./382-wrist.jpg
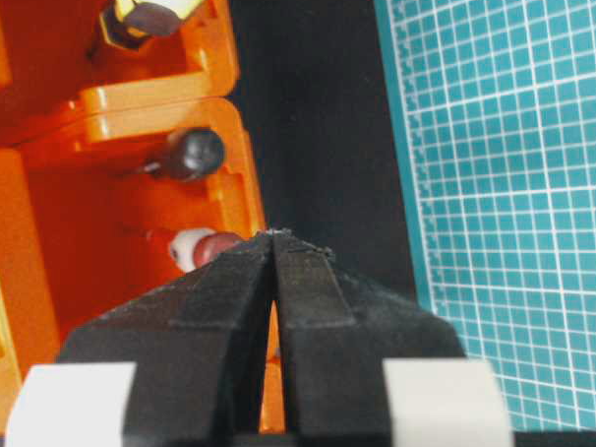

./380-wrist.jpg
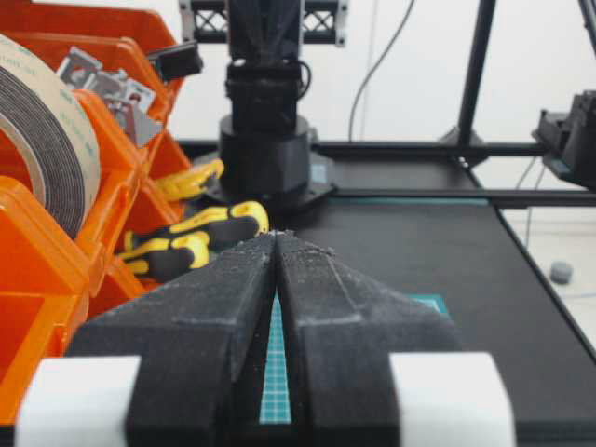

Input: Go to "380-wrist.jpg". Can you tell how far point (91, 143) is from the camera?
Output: around 29.9 cm
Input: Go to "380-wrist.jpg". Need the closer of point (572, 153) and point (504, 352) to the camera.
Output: point (504, 352)
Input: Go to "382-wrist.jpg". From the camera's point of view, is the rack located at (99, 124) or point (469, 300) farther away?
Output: point (469, 300)
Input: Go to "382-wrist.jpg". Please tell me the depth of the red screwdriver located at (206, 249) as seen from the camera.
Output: around 21.8 cm
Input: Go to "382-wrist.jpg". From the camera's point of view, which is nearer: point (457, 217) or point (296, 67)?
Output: point (457, 217)
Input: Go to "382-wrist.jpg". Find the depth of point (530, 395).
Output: around 33.7 cm
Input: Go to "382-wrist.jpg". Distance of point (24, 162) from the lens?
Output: around 29.8 cm
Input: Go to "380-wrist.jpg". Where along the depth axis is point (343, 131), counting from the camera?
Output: around 258.9 cm
